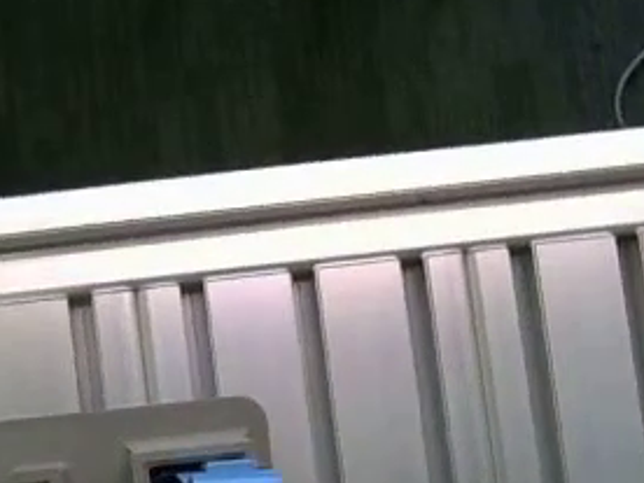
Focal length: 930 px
From the viewpoint of this photo, the spot at pixel (145, 141) is 117 cm away.
The distance from the camera to the spot at pixel (45, 477) comes out to 29 cm.
Along the camera's viewing axis, the spot at pixel (57, 339) is 31 cm out.
Judging by eye, the spot at pixel (570, 390) is 34 cm from the camera.
The distance between the lens and the spot at pixel (558, 295) is 35 cm.
The spot at pixel (388, 309) lies at roughly 34 cm from the camera.
Relative to the camera, the spot at pixel (360, 477) sits at a depth of 32 cm.
